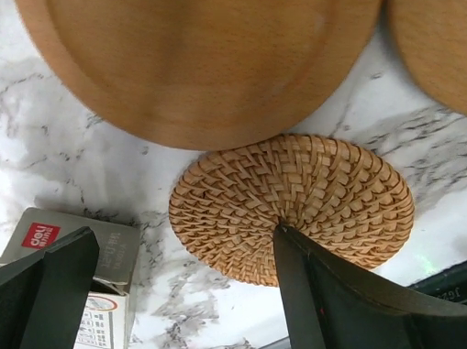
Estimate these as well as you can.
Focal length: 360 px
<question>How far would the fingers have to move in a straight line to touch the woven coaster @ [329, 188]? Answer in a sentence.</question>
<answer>The woven coaster is 6.0 cm away.</answer>
